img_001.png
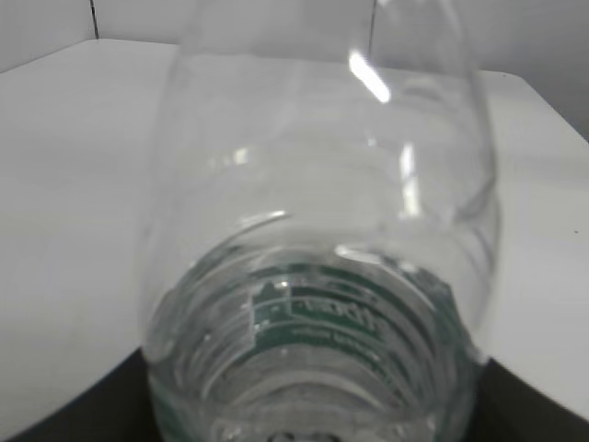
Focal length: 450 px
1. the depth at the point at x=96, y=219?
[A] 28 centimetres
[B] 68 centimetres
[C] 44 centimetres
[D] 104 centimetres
[A] 28 centimetres
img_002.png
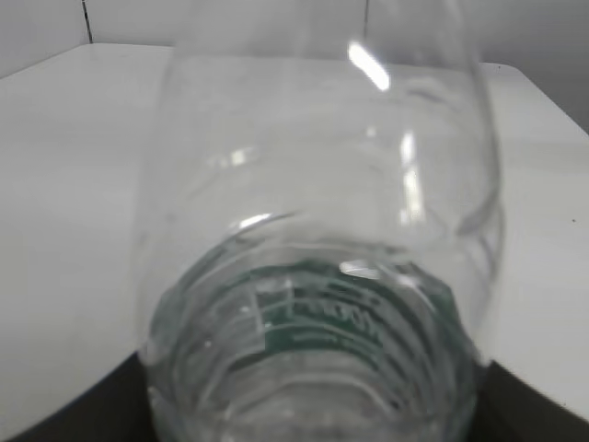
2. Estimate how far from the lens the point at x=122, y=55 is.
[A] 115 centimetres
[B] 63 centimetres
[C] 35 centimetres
[B] 63 centimetres
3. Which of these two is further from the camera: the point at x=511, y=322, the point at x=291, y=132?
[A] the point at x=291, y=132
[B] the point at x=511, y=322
[A] the point at x=291, y=132
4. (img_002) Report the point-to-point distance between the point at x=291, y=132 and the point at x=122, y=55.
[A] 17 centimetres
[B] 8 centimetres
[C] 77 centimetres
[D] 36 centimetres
[D] 36 centimetres
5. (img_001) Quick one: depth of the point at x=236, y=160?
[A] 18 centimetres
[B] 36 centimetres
[B] 36 centimetres
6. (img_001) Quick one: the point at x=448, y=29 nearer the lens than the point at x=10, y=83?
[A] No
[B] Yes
[A] No
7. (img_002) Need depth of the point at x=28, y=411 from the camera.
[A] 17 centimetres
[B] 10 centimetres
[A] 17 centimetres
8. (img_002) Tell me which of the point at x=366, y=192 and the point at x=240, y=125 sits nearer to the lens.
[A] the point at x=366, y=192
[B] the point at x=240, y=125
[A] the point at x=366, y=192
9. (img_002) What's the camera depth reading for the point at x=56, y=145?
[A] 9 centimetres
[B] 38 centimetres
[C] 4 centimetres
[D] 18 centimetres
[B] 38 centimetres
